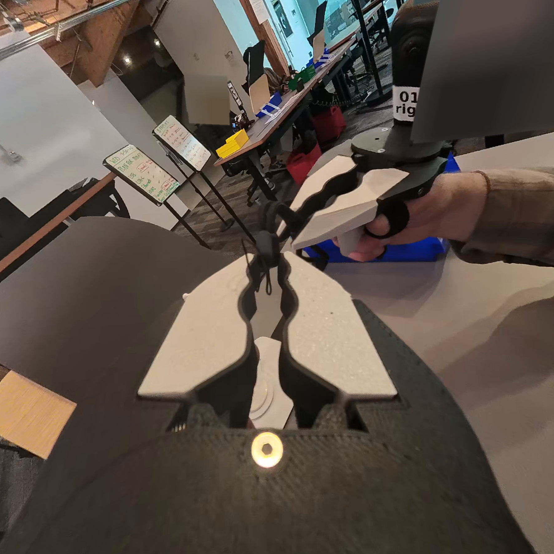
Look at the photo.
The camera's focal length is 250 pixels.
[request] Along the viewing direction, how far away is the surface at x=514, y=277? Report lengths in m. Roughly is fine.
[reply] Depth: 0.38 metres.
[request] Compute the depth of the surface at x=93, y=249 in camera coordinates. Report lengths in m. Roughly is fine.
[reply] Somewhere near 0.44 metres.
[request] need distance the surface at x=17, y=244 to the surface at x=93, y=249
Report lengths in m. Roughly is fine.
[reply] Somewhere around 1.32 metres.
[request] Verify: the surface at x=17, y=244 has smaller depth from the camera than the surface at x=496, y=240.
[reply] no
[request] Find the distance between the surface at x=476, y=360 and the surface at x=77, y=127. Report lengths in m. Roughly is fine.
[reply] Best guess: 5.07 metres.
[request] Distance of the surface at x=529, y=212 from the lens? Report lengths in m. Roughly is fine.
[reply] It's roughly 0.25 metres from the lens.
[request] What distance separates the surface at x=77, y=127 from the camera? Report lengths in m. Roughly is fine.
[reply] Looks like 3.55 metres.
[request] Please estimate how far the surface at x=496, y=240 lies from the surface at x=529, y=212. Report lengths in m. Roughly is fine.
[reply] Approximately 0.03 metres.
